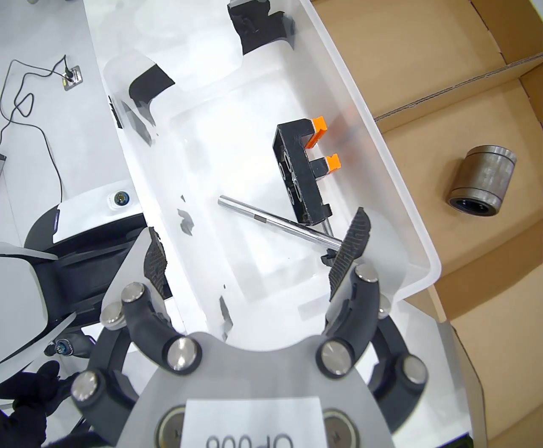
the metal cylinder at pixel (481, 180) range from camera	21.3 centimetres.
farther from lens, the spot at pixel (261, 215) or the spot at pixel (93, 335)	The spot at pixel (93, 335).
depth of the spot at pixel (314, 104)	25.0 centimetres.
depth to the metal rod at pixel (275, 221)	25.6 centimetres.
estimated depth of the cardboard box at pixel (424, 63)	26.1 centimetres.
